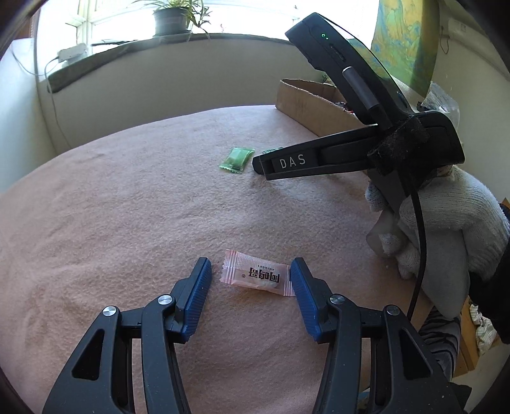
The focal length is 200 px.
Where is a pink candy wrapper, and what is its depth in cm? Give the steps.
Location: (258, 277)
Opposite edges: (256, 289), (262, 259)
Apparent span = √((262 - 256)² + (289 - 259)²) = 31 px
Physical span ≈ 1.9 cm
Distance = focal length × physical span / apparent span = 200 × 1.9 / 31 = 12.3 cm
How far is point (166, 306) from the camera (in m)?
0.073
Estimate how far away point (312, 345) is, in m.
0.091
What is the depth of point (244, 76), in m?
0.632
